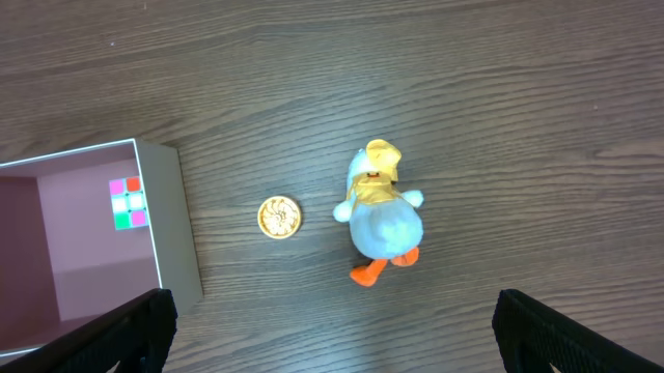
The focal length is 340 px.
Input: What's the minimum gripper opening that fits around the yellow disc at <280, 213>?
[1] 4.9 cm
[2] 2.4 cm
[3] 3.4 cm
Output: 1
